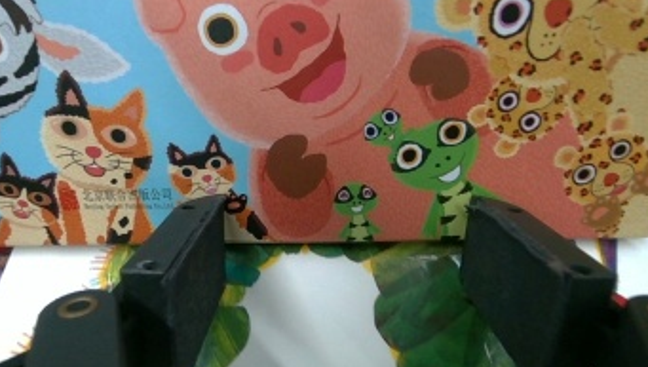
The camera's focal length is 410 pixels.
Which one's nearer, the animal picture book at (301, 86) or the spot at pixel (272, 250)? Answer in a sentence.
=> Checking the animal picture book at (301, 86) against the spot at pixel (272, 250), the one with less depth is the animal picture book at (301, 86).
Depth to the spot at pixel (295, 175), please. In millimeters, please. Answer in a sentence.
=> The spot at pixel (295, 175) has a depth from the camera of 88 mm.
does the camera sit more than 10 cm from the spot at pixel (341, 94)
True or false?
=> False
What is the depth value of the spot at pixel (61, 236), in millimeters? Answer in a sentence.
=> The camera sees the spot at pixel (61, 236) at a depth of 95 mm.
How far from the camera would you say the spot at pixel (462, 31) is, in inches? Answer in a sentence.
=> Looking through the camera, the spot at pixel (462, 31) is about 3.0 in away.
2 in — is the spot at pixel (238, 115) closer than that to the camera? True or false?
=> False
